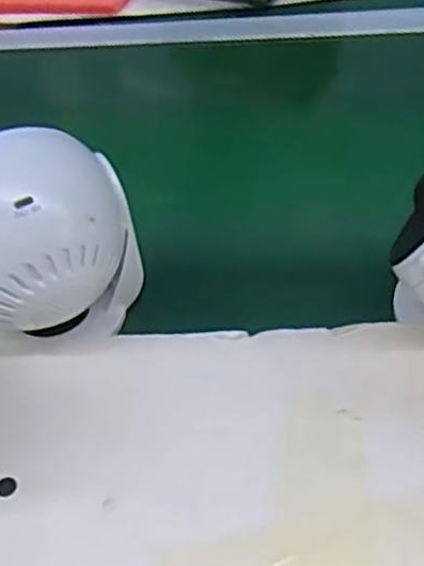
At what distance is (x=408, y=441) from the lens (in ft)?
1.22

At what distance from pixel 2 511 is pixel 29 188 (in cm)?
15.5

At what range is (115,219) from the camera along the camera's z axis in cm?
40.8

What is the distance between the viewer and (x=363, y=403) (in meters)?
0.39

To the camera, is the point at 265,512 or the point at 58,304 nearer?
the point at 265,512

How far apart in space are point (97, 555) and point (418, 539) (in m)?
0.14

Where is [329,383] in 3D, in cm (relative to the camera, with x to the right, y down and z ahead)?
(6.2, 5.3, 39.6)

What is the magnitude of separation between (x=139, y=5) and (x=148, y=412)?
1.717 feet

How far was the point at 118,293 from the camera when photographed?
0.45 metres

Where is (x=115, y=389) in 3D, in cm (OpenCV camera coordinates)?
(-5.0, 5.6, 39.9)

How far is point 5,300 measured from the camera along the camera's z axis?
38.0 centimetres

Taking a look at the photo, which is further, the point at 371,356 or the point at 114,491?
the point at 371,356

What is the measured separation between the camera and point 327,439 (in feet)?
1.23

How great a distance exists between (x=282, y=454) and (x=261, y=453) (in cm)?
1.1

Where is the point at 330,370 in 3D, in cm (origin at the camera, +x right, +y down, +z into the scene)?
(6.3, 4.7, 40.2)

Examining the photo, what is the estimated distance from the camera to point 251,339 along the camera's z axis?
42.0 cm

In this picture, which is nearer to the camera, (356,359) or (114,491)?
(114,491)

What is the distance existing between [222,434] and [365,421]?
73 mm

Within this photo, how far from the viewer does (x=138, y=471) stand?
368 mm

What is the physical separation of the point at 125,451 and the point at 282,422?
8.0 cm

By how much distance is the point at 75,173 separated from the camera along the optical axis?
38.0cm
